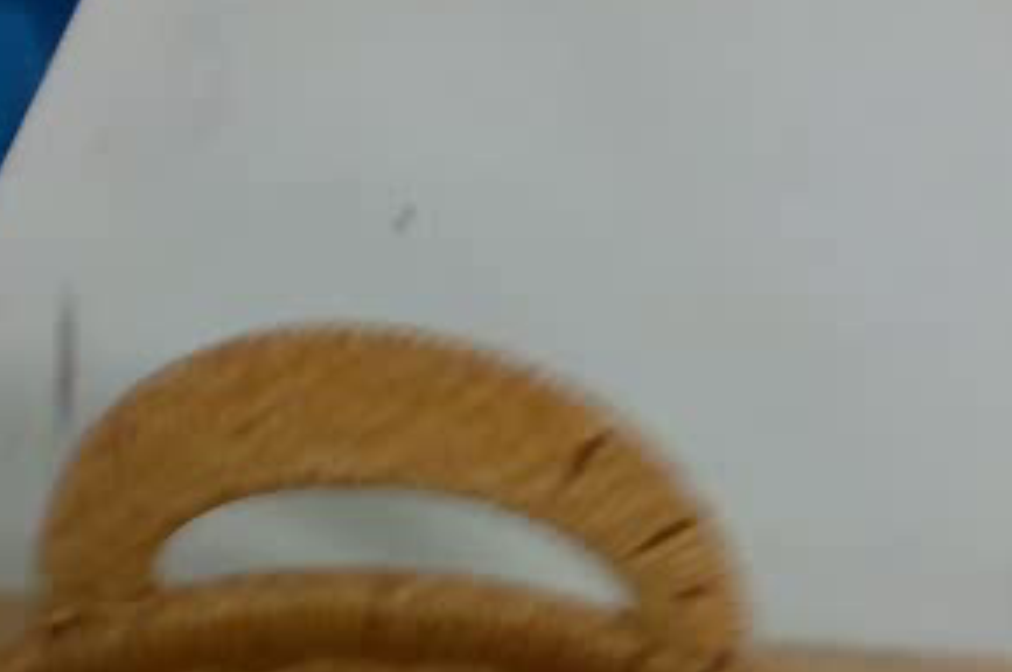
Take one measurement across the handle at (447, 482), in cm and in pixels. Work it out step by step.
Physical size ≈ 9.0 cm
Edge pixels: (74, 452), (699, 503)
Size in pixels = sqrt((699 - 74)^2 + (503 - 452)^2) = 627 px
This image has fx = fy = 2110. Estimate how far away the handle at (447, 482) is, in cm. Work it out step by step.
Depth = focal length * physical size / size in pixels = 2110 * 9.0 / 627 = 30.3 cm
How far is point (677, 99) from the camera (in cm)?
44.9
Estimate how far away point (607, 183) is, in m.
0.44
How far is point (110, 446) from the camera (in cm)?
30.6
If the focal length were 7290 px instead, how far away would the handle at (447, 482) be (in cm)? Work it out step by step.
Depth = focal length * physical size / size in pixels = 7290 * 9.0 / 627 = 104.6 cm
